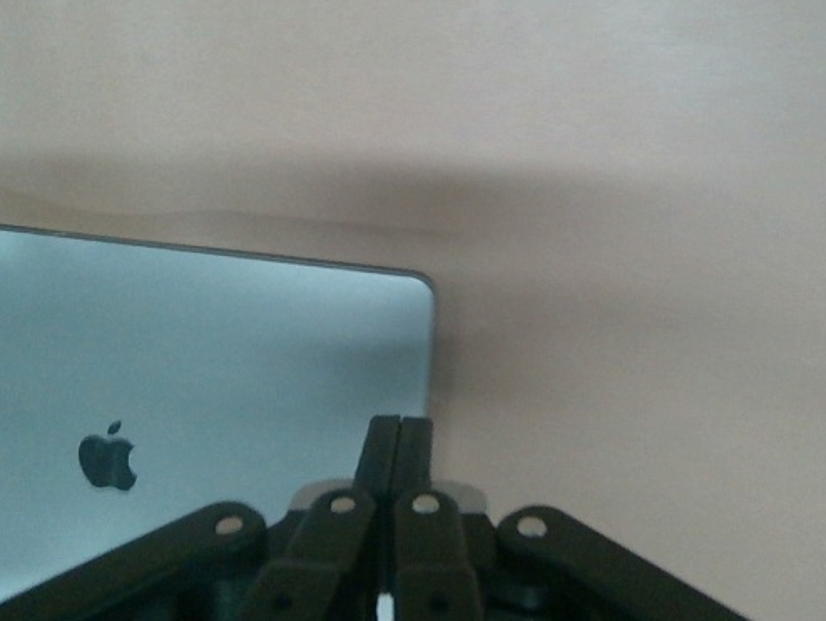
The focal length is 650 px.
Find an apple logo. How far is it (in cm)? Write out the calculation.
Location: (102, 454)
Edges: (96, 435), (123, 490)
Size in the image = sqrt((123 - 96)**2 + (490 - 435)**2) = 61 px
Actual size ~ 3.1 cm
Depth = focal length * actual size / size in the image = 650 * 3.1 / 61 = 33.0 cm
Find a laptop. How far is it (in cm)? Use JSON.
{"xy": [106, 387], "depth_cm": 30.5}
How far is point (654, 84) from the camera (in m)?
0.267
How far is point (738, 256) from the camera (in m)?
0.276
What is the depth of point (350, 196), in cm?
28.8
